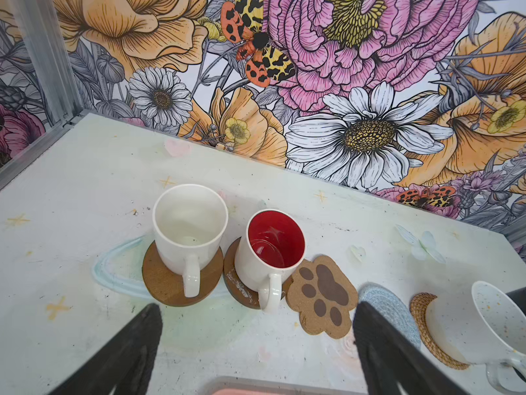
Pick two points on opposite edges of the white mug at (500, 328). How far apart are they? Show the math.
Physical size: about 10.3 cm
Edge pixels: (475, 364), (517, 305)
Size in pixels = sqrt((517 - 475)^2 + (364 - 305)^2) = 72 px
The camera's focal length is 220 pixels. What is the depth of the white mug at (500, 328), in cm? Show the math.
Distance = focal length * physical size / size in pixels = 220 * 10.3 / 72 = 31.5 cm
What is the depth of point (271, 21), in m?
0.364
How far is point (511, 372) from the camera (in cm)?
30.3
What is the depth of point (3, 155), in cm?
38.1
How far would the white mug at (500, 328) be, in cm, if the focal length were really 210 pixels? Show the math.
Distance = focal length * physical size / size in pixels = 210 * 10.3 / 72 = 30.0 cm
